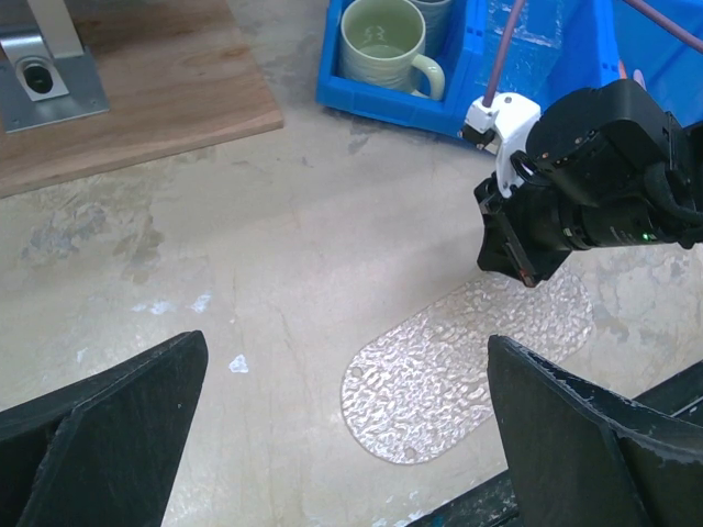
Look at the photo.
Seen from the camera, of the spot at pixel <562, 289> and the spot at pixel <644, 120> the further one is the spot at pixel <562, 289>.
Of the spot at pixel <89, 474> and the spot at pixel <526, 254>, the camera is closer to the spot at pixel <89, 474>.
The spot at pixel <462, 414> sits 17.0 inches from the camera.
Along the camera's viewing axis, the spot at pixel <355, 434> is 16.3 inches out.
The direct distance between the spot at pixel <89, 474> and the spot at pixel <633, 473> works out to 3.6 inches.
